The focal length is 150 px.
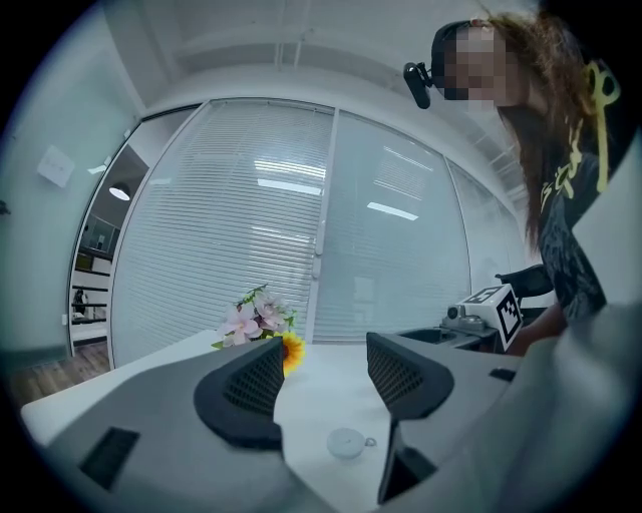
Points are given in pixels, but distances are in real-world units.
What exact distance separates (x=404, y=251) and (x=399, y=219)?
0.605ft

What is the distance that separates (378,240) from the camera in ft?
2.381

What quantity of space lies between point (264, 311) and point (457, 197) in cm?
150.5

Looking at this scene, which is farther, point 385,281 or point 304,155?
point 304,155

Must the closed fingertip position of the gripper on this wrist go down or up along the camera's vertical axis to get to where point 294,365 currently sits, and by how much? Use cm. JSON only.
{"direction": "down", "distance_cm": 15.1}

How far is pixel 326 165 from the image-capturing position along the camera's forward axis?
0.775 metres

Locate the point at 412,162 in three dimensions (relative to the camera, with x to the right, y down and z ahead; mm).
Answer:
(672, -702, 914)

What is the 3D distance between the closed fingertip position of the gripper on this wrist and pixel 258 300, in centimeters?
24.1

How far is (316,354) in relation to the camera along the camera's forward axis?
48.2 cm

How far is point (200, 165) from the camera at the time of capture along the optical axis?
658 millimetres

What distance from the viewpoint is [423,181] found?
89.2 cm

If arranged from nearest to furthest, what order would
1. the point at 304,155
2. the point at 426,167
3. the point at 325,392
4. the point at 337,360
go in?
the point at 325,392
the point at 337,360
the point at 304,155
the point at 426,167

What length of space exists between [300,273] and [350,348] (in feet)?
1.254

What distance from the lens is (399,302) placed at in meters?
0.683

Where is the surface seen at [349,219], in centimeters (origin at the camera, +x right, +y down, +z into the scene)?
(13.6, -18.5, 72.1)

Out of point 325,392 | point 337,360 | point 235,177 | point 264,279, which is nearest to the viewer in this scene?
point 325,392

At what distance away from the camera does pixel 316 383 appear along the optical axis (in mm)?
299

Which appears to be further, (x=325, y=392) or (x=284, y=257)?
(x=284, y=257)

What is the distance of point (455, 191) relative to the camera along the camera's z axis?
0.951m

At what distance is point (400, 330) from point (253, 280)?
2.386 ft

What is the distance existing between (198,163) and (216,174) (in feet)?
0.579

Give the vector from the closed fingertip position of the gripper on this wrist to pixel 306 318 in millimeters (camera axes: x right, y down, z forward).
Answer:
(-69, 192, 478)

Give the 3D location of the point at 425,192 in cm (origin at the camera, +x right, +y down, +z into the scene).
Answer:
(70.9, -44.3, 87.0)

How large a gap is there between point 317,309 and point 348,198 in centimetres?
55.8

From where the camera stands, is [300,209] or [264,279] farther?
[300,209]

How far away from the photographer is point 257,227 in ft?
2.148

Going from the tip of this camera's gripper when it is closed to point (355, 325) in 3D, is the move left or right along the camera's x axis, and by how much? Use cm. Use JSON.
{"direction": "right", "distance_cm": 14.1}
